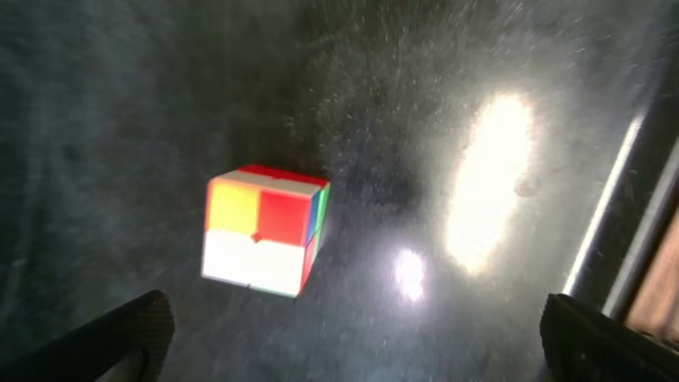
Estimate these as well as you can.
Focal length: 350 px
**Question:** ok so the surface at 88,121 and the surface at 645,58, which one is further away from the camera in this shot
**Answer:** The surface at 88,121 is more distant.

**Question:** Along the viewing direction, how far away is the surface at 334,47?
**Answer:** Around 19.3 centimeters.

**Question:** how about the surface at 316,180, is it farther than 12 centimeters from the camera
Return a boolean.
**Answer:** True

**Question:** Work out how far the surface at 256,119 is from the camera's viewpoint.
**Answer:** Depth: 20.8 centimeters.

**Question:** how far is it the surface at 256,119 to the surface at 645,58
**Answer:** approx 20.8 centimeters

